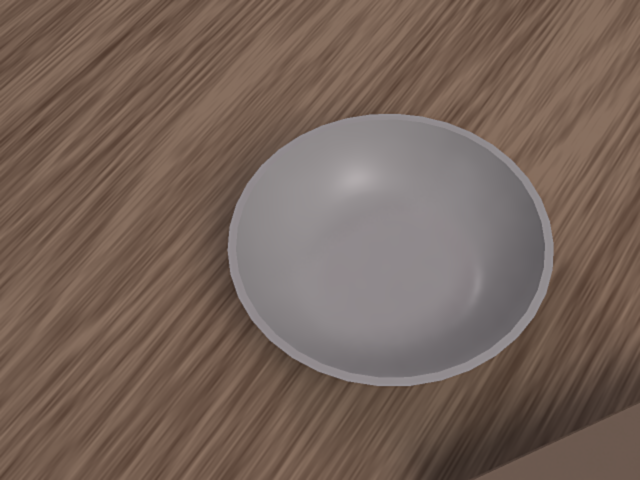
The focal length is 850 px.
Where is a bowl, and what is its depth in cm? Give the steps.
Pixel: (390, 250)
Edges: (228, 250), (553, 250)
Size in pixels = 553 − 228 = 325 px
True size ≈ 11.5 cm
Depth = focal length × true size / size in pixels = 850 × 11.5 / 325 = 30.1 cm
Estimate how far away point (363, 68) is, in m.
0.39
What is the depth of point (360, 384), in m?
0.30
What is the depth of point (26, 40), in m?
0.41
